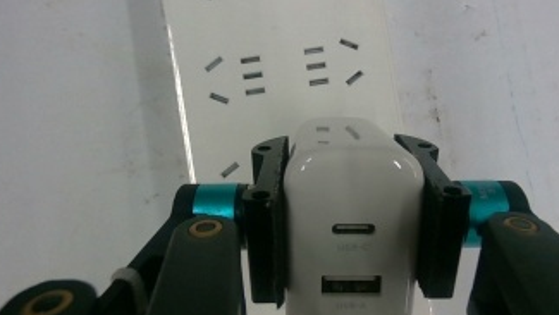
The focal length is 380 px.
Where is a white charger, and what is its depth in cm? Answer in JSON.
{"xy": [353, 178], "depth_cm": 8.8}
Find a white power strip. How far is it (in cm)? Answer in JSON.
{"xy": [282, 45], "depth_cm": 14.8}
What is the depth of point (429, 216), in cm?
8.9
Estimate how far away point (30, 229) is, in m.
0.171
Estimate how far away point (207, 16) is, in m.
0.147
